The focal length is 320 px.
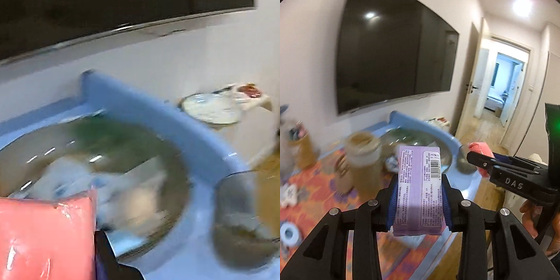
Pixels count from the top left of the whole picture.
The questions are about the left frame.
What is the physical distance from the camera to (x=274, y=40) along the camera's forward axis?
4.297 ft

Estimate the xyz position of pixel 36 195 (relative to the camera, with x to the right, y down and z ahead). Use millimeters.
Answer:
(-124, 68, 366)

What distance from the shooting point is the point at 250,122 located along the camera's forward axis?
4.828 feet

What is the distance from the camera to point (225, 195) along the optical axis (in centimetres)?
38.2

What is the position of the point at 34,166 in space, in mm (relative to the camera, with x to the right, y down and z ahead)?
(-157, 40, 449)

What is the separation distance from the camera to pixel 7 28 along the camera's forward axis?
44.7 centimetres

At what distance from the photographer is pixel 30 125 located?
0.611 m

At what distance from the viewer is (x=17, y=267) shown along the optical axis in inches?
3.46

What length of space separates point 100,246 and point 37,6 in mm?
466

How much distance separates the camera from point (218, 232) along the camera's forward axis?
38.3 centimetres

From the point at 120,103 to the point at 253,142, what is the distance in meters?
1.210

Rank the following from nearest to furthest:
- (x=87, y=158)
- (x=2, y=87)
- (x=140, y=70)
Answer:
(x=87, y=158) < (x=2, y=87) < (x=140, y=70)

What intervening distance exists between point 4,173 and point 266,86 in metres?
1.356

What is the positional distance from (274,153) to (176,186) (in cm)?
173.8

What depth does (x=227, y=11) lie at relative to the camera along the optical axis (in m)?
0.804

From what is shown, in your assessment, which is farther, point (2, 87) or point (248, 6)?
point (248, 6)

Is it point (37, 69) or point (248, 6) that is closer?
point (37, 69)
